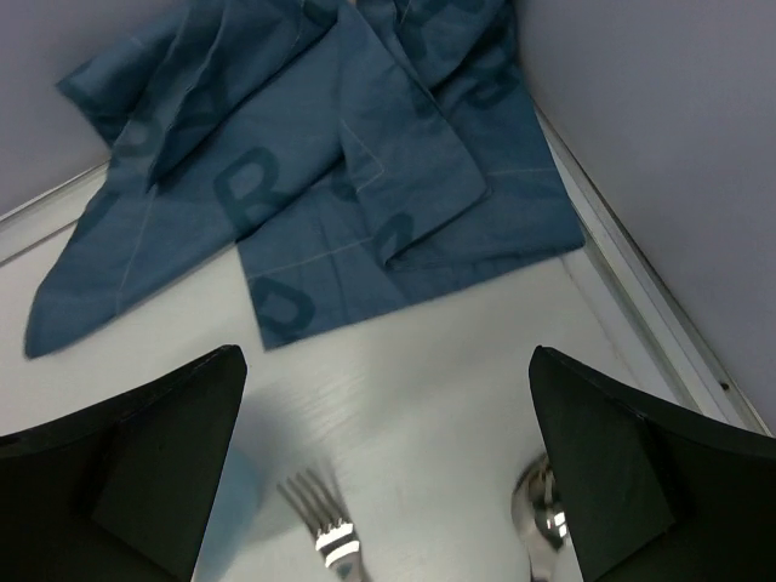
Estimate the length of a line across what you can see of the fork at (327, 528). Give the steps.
True size ≈ 2.5 cm
Endpoints: (314, 537), (348, 516)
Size in the image = √((348 − 314)² + (537 − 516)²) = 40 px
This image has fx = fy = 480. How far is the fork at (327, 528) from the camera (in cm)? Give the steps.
Distance from the camera = focal length × true size / size in the image = 480 × 2.5 / 40 = 30.0 cm
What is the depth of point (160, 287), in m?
0.324
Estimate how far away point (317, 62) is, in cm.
32.3
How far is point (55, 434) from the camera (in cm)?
7.8
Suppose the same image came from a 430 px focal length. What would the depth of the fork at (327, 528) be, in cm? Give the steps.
Distance from the camera = focal length × true size / size in the image = 430 × 2.5 / 40 = 26.9 cm
